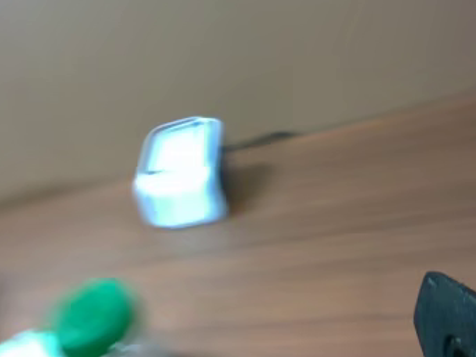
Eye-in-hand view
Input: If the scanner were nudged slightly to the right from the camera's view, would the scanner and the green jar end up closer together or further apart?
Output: further apart
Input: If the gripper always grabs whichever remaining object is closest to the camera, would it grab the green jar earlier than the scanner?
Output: yes
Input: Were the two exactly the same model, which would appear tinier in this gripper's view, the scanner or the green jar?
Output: the scanner
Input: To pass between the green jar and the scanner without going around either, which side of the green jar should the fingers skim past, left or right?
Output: right
